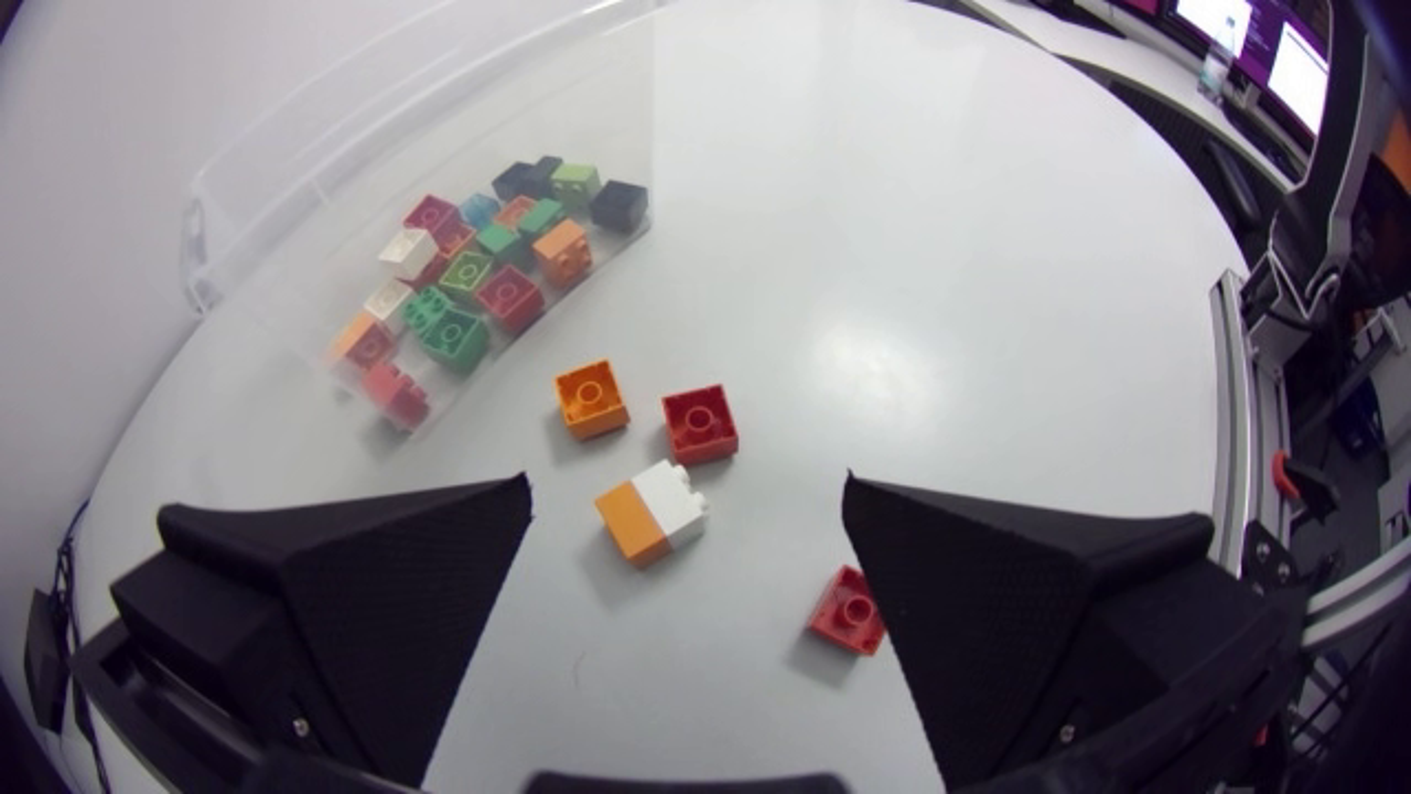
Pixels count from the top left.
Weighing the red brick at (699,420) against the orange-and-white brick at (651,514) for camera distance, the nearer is the orange-and-white brick.
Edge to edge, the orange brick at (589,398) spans 3.4 cm.
